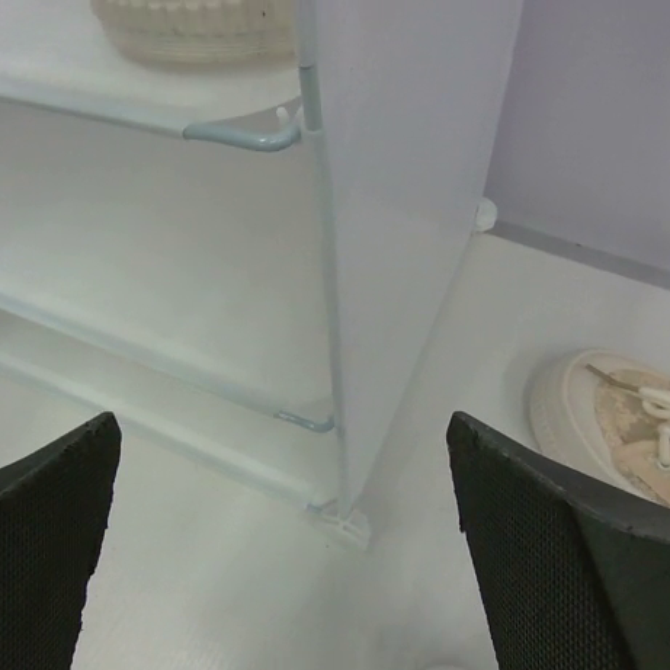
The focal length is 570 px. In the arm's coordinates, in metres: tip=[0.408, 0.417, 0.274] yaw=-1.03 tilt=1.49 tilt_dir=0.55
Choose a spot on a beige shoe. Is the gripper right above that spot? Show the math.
Beige shoe: pixel (621, 422)
Going straight down, the gripper lands at: (327, 615)
Offset right in the image: about 0.187 m
Offset up in the image: about 0.093 m
Image right, in the arm's axes = (cos(yaw), sin(yaw)) = (cos(-1.03), sin(-1.03)) = (0.515, -0.857)
Image up, in the arm's axes = (-sin(yaw), cos(yaw)) = (0.857, 0.515)
Move = offset right * image right + offset up * image up = 0.187 * (0.515, -0.857) + 0.093 * (0.857, 0.515) = (0.176, -0.112) m
Target = tip + move = (0.408, 0.417) + (0.176, -0.112) = (0.584, 0.305) m
Length of the move = sqrt(0.176^2 + (-0.112)^2) = 0.209 m
Lined up (within 0.02 m)? 0.209 >= 0.02, so no
